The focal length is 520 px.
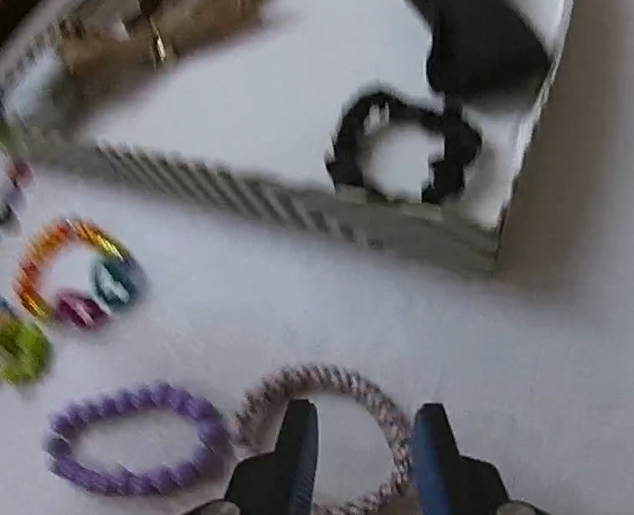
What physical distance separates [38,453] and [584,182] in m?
0.260

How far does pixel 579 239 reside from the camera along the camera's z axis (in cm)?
17.5

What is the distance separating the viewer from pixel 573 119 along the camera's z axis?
201mm

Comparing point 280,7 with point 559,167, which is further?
point 280,7

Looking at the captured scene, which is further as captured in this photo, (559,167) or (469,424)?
(559,167)

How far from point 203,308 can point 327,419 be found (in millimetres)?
69

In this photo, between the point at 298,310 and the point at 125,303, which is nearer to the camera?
the point at 298,310

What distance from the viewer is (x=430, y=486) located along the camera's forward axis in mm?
86

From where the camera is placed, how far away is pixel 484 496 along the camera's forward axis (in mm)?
78

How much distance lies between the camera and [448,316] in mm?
175

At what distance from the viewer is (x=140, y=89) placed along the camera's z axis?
0.290 metres

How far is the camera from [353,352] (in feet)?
0.584

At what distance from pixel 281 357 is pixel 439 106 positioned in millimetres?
129

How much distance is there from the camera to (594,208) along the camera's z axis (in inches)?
7.03

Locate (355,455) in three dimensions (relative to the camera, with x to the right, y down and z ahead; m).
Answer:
(0.012, 0.065, 0.161)

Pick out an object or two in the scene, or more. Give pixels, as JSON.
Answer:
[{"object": "pale braided bracelet", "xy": [328, 442]}, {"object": "purple bead bracelet", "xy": [136, 450]}]

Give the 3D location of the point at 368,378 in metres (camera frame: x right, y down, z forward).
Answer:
(0.018, 0.042, 0.172)

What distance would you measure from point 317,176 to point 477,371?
0.347 feet
